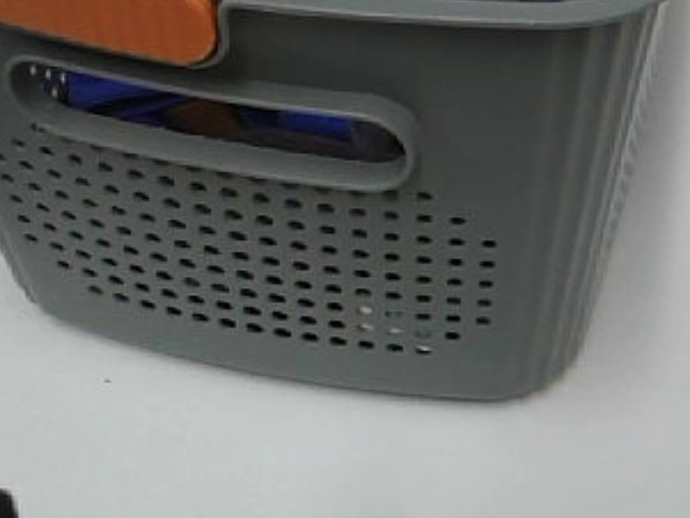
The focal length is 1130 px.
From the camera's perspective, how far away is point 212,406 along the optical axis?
1.437 ft

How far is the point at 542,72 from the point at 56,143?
0.158m

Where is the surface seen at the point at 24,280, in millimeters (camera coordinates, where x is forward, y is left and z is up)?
(449, 121, -8)

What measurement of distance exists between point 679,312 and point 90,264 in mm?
232

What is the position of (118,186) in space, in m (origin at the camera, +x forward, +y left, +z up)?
(0.373, 0.072, 0.023)

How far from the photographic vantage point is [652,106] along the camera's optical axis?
54.4cm

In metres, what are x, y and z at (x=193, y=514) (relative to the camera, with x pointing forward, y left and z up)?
(0.408, 0.053, -0.090)

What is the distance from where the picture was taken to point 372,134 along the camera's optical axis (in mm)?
337

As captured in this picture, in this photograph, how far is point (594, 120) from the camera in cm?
31.9

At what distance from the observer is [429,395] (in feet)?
1.401

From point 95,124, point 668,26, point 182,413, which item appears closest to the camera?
point 95,124

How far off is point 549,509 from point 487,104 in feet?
0.542

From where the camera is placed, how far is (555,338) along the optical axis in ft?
1.326

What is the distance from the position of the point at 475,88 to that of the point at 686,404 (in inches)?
7.36

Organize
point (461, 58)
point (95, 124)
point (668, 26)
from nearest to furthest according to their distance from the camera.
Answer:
point (461, 58) → point (95, 124) → point (668, 26)

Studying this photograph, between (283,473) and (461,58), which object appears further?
(283,473)

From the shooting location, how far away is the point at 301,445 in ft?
1.391

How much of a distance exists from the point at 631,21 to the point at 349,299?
143 millimetres

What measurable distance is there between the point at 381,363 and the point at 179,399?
81 millimetres

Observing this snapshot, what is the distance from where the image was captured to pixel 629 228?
489 mm

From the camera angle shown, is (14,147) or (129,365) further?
(129,365)

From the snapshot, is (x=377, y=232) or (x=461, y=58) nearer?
(x=461, y=58)

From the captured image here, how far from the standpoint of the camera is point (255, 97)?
1.037 feet
